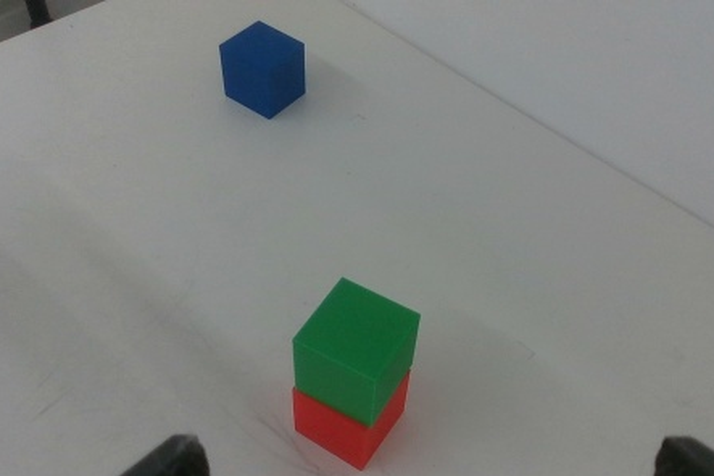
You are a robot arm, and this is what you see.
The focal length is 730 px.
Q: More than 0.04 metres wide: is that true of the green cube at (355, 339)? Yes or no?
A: yes
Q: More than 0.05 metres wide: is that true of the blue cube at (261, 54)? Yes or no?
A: yes
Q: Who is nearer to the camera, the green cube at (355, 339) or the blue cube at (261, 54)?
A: green cube
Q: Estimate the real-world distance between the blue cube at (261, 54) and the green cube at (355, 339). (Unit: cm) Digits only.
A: 32.1
